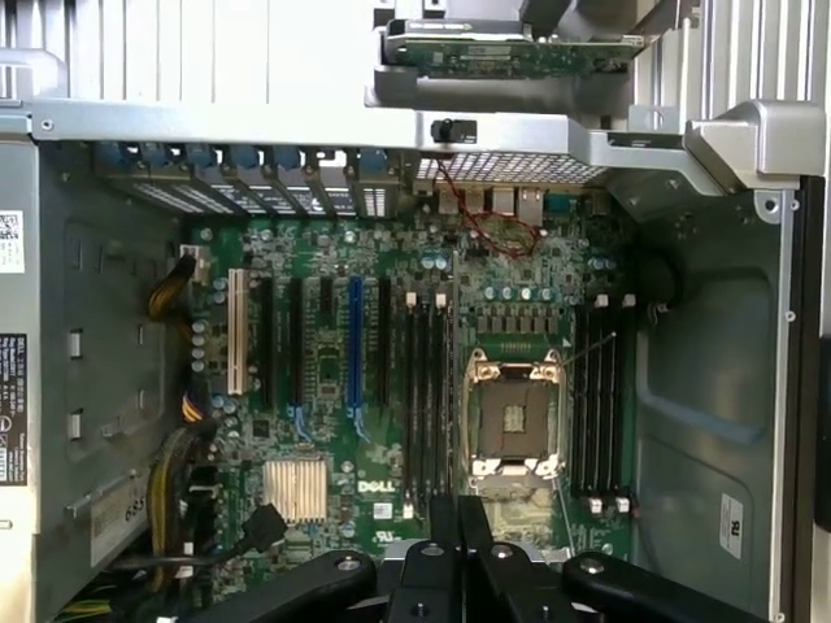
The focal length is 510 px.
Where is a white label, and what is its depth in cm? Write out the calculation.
Pixel: (731, 528)
Edges: (730, 553), (733, 498)
Apparent span = √((733 - 730)² + (553 - 498)²) = 55 px
Physical span ≈ 3.1 cm
Distance from the camera = focal length × physical span / apparent span = 510 × 3.1 / 55 = 28.7 cm
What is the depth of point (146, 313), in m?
0.310
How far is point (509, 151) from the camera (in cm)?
21.9
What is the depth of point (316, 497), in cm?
36.3
